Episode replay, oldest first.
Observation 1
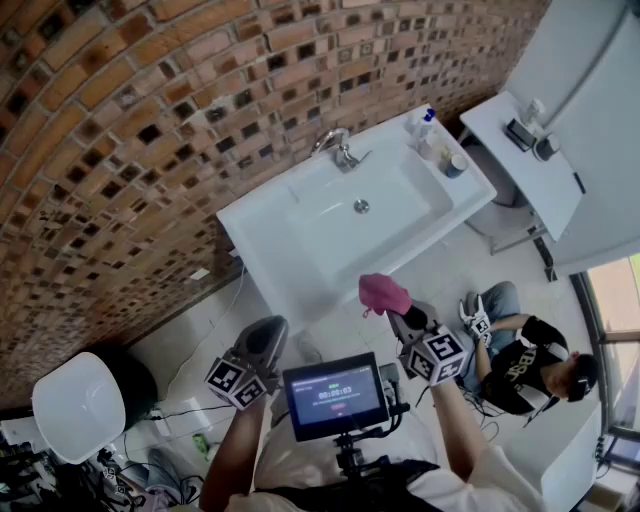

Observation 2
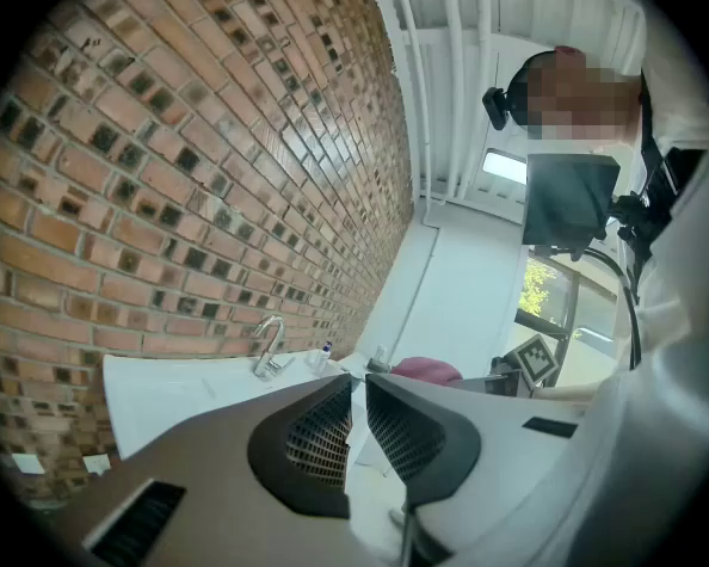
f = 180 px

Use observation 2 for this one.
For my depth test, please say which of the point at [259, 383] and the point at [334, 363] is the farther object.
the point at [334, 363]
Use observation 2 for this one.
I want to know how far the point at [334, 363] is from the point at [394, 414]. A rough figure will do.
3 ft
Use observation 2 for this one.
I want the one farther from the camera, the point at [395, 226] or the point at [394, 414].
the point at [395, 226]
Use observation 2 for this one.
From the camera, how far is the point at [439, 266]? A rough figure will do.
6 ft
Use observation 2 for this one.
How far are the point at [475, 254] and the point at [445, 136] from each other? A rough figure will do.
4 ft
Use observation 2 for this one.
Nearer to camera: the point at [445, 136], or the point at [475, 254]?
the point at [445, 136]
